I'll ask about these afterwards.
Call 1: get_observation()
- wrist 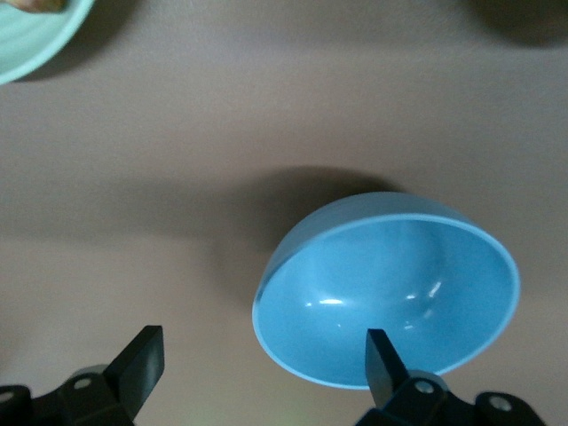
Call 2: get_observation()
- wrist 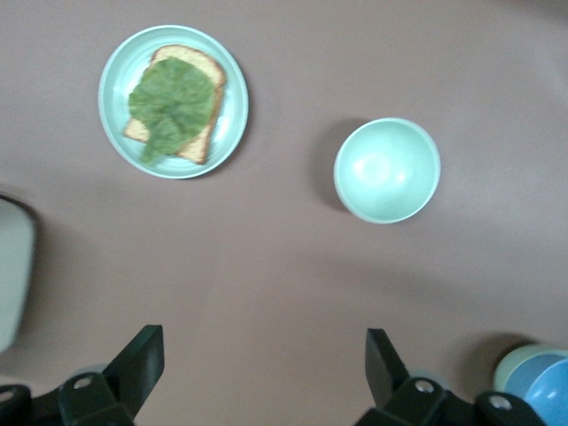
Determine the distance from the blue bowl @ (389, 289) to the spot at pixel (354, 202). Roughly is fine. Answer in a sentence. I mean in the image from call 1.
The blue bowl @ (389, 289) and the spot at pixel (354, 202) sit about 91 mm from each other.
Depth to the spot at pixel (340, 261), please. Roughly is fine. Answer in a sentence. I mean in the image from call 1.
The camera sees the spot at pixel (340, 261) at a depth of 218 mm.
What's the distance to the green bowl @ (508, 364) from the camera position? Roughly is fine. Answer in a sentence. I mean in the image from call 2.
The camera sees the green bowl @ (508, 364) at a depth of 511 mm.
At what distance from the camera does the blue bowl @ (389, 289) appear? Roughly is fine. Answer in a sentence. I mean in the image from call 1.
Relative to the camera, the blue bowl @ (389, 289) sits at a depth of 225 mm.
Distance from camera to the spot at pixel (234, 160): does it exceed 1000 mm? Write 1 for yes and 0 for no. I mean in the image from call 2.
0
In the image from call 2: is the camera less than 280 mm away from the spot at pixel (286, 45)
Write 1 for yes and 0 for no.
0
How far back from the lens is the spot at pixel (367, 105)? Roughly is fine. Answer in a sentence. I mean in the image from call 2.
Relative to the camera, the spot at pixel (367, 105) sits at a depth of 484 mm.
